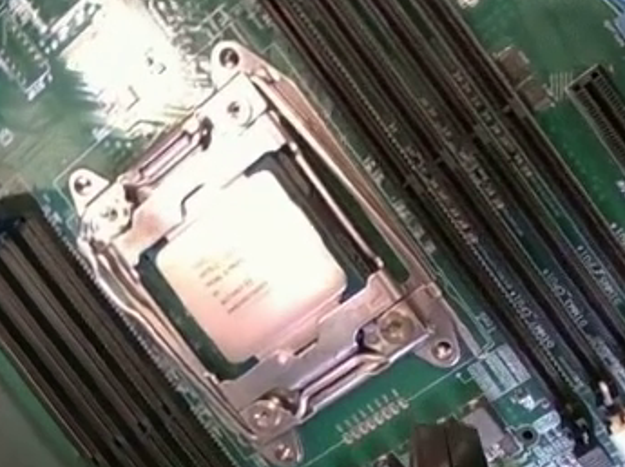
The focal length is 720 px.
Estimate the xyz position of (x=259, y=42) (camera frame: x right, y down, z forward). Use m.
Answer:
(-0.013, -0.049, 0.188)

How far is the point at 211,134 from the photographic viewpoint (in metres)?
0.190

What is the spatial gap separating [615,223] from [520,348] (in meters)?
0.039

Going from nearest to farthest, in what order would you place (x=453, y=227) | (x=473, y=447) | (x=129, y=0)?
(x=473, y=447) < (x=453, y=227) < (x=129, y=0)

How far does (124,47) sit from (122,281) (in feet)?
0.209

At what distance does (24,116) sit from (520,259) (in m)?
0.143

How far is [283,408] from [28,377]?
81 millimetres

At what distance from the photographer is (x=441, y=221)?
17.5 cm

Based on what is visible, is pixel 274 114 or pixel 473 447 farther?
pixel 274 114

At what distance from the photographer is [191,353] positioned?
0.201 m

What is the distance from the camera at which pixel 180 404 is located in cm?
20.8

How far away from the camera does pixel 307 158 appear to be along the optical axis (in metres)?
0.185

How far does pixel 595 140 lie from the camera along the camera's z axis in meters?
0.168

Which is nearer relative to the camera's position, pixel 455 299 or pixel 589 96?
pixel 589 96

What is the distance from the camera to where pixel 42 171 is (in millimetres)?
212

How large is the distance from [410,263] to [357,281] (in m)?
0.015

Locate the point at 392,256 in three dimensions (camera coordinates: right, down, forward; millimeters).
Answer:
(21, 6, 184)

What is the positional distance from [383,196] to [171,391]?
3.31 inches

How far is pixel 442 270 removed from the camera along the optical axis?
18.3 cm

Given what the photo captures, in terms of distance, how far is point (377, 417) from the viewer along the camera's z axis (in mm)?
193

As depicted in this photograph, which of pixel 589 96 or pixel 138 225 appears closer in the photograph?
pixel 589 96

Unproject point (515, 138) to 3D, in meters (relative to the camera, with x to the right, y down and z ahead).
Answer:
(0.049, -0.023, 0.168)

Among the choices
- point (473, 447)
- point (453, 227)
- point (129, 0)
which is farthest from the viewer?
point (129, 0)
